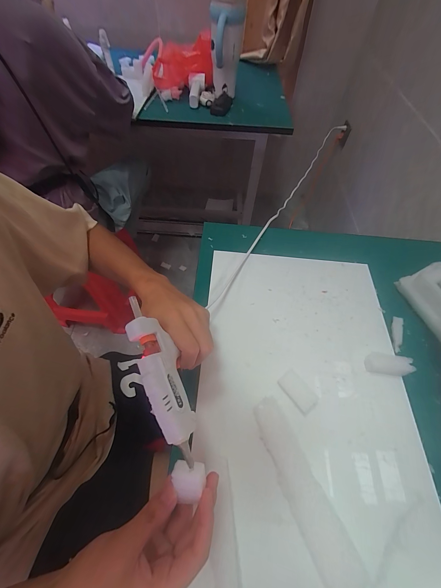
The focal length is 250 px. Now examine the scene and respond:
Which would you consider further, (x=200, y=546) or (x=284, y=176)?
(x=284, y=176)

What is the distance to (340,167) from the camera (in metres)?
1.400

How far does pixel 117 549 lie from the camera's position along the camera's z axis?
201 millimetres

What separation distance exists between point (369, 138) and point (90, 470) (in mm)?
1565

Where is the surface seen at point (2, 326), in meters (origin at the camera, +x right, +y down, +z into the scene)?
(-0.212, 0.032, 0.243)

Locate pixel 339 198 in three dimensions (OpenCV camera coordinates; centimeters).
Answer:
(72.8, -58.7, 153.4)

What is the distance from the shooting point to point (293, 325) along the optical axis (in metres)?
0.412

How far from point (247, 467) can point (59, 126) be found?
769 millimetres

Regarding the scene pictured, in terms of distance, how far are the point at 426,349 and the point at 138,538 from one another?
46.6 centimetres

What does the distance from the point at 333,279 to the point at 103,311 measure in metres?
0.939

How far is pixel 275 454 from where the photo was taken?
306 mm

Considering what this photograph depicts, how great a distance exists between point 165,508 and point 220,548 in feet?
0.337

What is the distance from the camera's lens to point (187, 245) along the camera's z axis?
1.516 m

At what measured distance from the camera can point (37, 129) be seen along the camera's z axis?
0.535m

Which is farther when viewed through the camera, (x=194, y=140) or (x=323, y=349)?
(x=194, y=140)

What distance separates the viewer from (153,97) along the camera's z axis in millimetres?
851

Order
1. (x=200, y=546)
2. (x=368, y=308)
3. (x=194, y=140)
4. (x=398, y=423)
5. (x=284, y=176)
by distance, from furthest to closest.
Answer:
(x=284, y=176) → (x=194, y=140) → (x=368, y=308) → (x=398, y=423) → (x=200, y=546)

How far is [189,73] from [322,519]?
1.163m

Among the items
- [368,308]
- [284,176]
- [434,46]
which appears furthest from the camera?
[284,176]

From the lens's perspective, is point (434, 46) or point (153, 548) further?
point (434, 46)

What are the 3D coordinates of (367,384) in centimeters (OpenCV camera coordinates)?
(21.6, 13.3, 36.8)

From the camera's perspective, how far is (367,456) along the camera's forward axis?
1.038 feet

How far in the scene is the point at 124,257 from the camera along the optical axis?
0.379 m
